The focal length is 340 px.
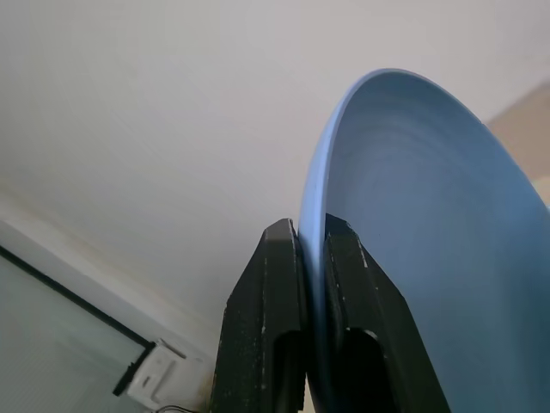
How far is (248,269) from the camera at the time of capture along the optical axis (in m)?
0.071

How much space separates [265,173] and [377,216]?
2.340ft

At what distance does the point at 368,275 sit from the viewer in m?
0.067

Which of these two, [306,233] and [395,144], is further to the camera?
[395,144]

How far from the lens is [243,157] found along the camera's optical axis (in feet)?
2.724

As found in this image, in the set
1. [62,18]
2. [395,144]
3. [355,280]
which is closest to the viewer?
[355,280]

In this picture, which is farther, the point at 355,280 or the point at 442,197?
the point at 442,197

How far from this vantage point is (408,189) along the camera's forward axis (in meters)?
0.155

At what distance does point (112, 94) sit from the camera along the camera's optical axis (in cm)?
82.2

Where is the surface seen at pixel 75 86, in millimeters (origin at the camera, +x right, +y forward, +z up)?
(-485, 837, 295)

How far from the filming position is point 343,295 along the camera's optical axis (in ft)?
0.207

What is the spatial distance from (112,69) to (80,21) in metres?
0.110

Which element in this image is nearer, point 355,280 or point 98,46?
point 355,280

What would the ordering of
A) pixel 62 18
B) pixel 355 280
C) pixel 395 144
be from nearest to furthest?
pixel 355 280 < pixel 395 144 < pixel 62 18

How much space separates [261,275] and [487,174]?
176 millimetres

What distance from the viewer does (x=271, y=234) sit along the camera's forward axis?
0.255 ft

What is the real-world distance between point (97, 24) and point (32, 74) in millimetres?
265

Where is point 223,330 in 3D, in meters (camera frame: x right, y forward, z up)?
(-0.009, 0.062, -0.023)

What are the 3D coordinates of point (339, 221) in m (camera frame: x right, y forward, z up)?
(0.016, 0.080, -0.004)

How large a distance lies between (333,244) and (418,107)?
11.8 cm

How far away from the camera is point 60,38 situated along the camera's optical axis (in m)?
0.772

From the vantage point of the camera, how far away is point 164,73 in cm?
76.0

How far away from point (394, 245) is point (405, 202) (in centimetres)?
2.3
